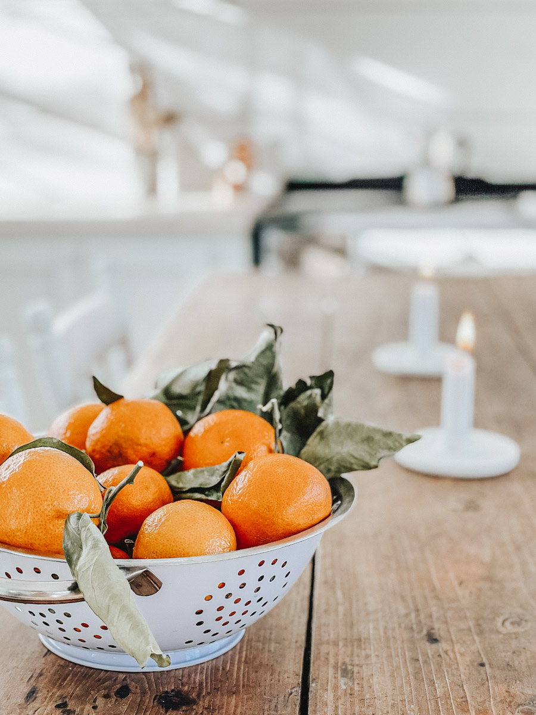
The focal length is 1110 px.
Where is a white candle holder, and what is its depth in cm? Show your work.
Position in the image: (458, 428)
Edge pixels: (458, 478), (466, 313)
Span in pixels = √((466 − 458)² + (478 − 313)²) = 165 px
True span ≈ 14.3 cm
Depth = focal length × true span ÷ span in pixels = 1110 × 14.3 ÷ 165 = 96.2 cm
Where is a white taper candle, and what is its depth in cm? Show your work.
Position in the image: (458, 395)
Edge pixels: (454, 441), (460, 350)
Span in pixels = √((460 − 454)² + (441 − 350)²) = 91 px
True span ≈ 7.9 cm
Depth = focal length × true span ÷ span in pixels = 1110 × 7.9 ÷ 91 = 96.4 cm
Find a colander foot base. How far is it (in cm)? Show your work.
Position in the image: (131, 664)
Edge pixels: (52, 652), (240, 639)
Span in pixels = √((240 − 52)² + (652 − 639)²) = 188 px
True span ≈ 11.7 cm
Depth = focal length × true span ÷ span in pixels = 1110 × 11.7 ÷ 188 = 69.1 cm
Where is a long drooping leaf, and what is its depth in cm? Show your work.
Position in the image: (107, 589)
Edge pixels: (67, 518), (160, 666)
Span in pixels = √((160 − 67)² + (666 − 518)²) = 175 px
True span ≈ 9.2 cm
Depth = focal length × true span ÷ span in pixels = 1110 × 9.2 ÷ 175 = 58.4 cm
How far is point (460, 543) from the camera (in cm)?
83.1
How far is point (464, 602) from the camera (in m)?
0.755
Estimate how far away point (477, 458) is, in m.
0.958
